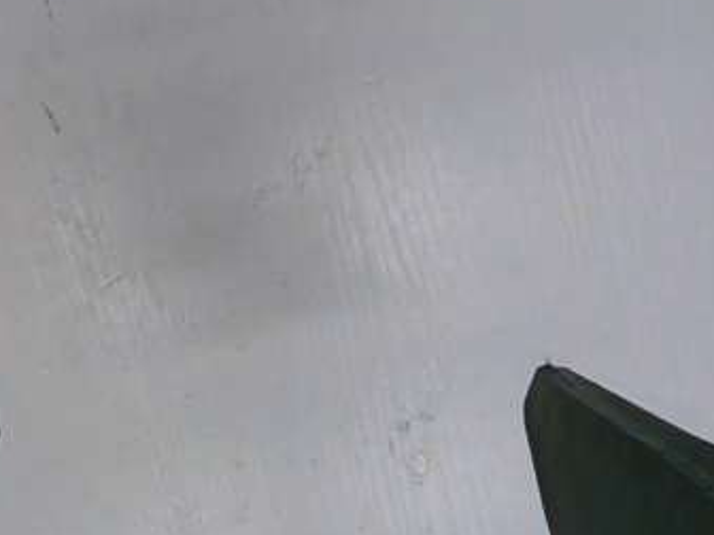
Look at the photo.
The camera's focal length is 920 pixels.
(1) How much distance separates the camera from pixel (x=400, y=457), in mm?
Solution: 384 mm
(2) How much distance separates the camera from pixel (x=691, y=145), in mm?
Solution: 386 mm
(3) How much distance separates the camera from pixel (x=281, y=49), in mm?
Solution: 356 mm
(4) How much distance separates the camera from pixel (x=86, y=85), in mm?
Solution: 346 mm
(5) How much distance separates the camera from pixel (x=653, y=459), in mm?
Solution: 105 mm
(6) How much distance separates the camera from pixel (x=394, y=217), in mm?
Solution: 371 mm
(7) Find out if pixel (x=66, y=438) is farther than 190 mm from the camera
Solution: yes
